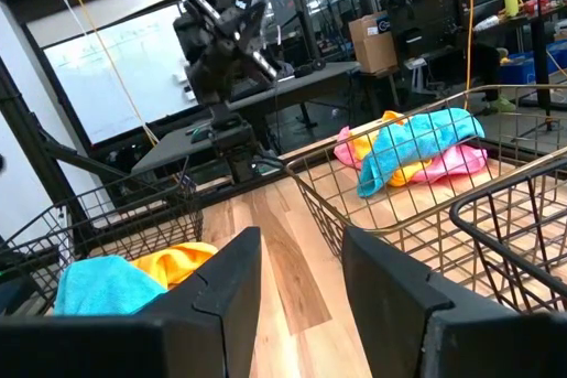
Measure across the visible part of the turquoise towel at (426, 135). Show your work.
Real size: about 16.0 cm
Edges: (362, 169), (468, 113)
Size in pixels = sqrt((468 - 362)^2 + (169 - 113)^2) = 120 px
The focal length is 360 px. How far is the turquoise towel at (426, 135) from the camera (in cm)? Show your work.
Distance = focal length * real size / size in pixels = 360 * 16.0 / 120 = 48.0 cm
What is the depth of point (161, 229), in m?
0.722
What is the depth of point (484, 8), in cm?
271.2
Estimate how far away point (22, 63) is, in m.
2.969
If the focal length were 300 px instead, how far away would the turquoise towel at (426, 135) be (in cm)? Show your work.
Distance = focal length * real size / size in pixels = 300 * 16.0 / 120 = 40.0 cm
